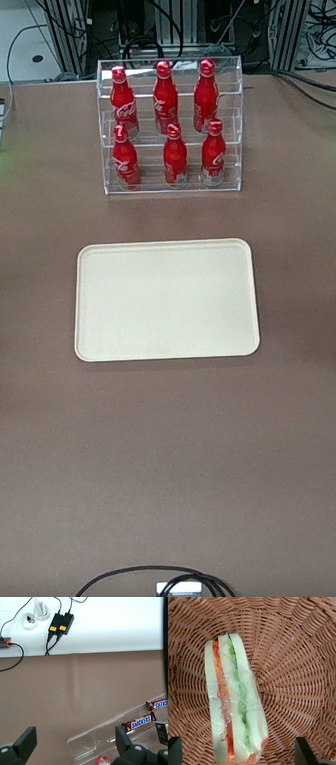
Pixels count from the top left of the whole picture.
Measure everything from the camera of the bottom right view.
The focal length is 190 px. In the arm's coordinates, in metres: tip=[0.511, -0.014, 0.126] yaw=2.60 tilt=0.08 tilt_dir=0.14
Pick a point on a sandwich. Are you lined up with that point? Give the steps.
Sandwich: at (235, 706)
Where the gripper would land: (240, 736)
Error right in the image ≈ -0.007 m
Error up in the image ≈ 0.021 m
Image right, in the arm's axes = (cos(yaw), sin(yaw)) = (cos(2.60), sin(2.60)) = (-0.857, 0.516)
Image up, in the arm's axes = (-sin(yaw), cos(yaw)) = (-0.516, -0.857)
Move = error right × image right + error up × image up = -0.007 × (-0.857, 0.516) + 0.021 × (-0.516, -0.857) = (-0.005, -0.022) m
New position = tip + move = (0.511, -0.014) + (-0.005, -0.022) = (0.506, -0.036) m
Distance to move = √((-0.005)² + (-0.022)²) = 0.023 m
Lined up (within 0.02 m)? 0.023 ≥ 0.02, so no
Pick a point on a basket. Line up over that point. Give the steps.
Basket: at (307, 656)
Where the gripper would land: (240, 736)
Error right in the image ≈ 0.078 m
Error up in the image ≈ 0.059 m
Image right, in the arm's axes = (cos(yaw), sin(yaw)) = (cos(2.60), sin(2.60)) = (-0.857, 0.516)
Image up, in the arm's axes = (-sin(yaw), cos(yaw)) = (-0.516, -0.857)
Move = error right × image right + error up × image up = 0.078 × (-0.857, 0.516) + 0.059 × (-0.516, -0.857) = (-0.097, -0.010) m
New position = tip + move = (0.511, -0.014) + (-0.097, -0.010) = (0.414, -0.024) m
Distance to move = √((-0.097)² + (-0.010)²) = 0.098 m
Lined up before moving (within 0.02 m)? 0.098 ≥ 0.02, so no
